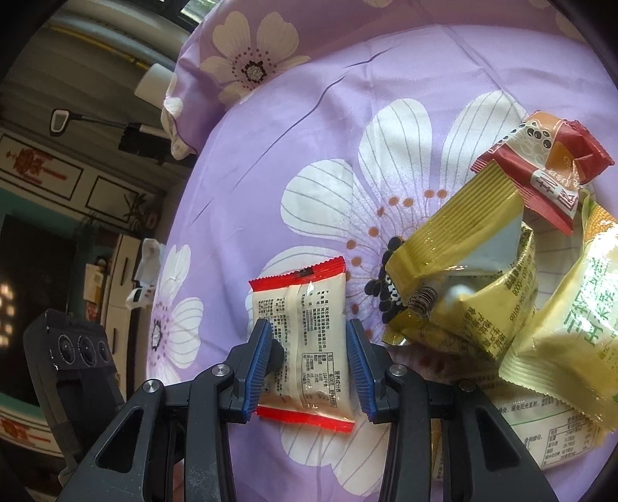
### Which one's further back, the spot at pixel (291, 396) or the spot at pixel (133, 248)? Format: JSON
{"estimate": "spot at pixel (133, 248)"}

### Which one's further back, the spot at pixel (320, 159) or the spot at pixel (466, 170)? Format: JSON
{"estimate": "spot at pixel (320, 159)"}

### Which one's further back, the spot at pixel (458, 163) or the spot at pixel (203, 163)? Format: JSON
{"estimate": "spot at pixel (203, 163)"}

